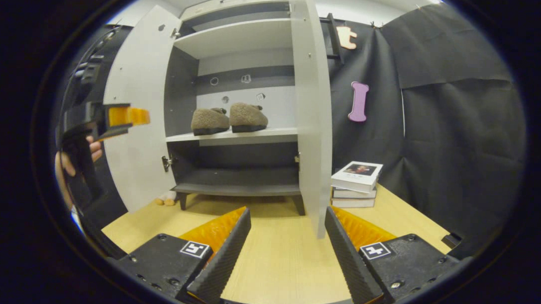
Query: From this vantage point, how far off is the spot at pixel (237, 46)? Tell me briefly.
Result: Roughly 0.561 meters.
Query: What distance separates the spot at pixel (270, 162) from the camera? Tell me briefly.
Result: The depth is 0.742 meters.
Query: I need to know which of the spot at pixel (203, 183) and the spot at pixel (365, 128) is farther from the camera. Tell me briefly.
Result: The spot at pixel (365, 128).
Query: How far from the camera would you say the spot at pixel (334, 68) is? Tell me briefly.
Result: Estimated at 0.812 meters.
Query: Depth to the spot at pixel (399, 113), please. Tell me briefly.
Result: Estimated at 0.786 meters.
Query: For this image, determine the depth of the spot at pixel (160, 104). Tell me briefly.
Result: I'd say 0.437 meters.
